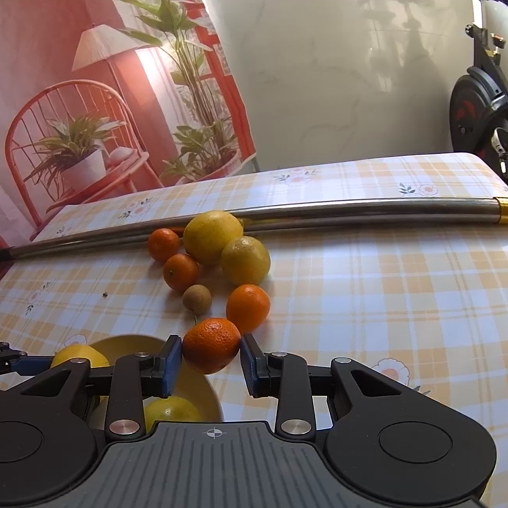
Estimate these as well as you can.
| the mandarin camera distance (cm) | 13.2 |
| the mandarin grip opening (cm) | 2.9 |
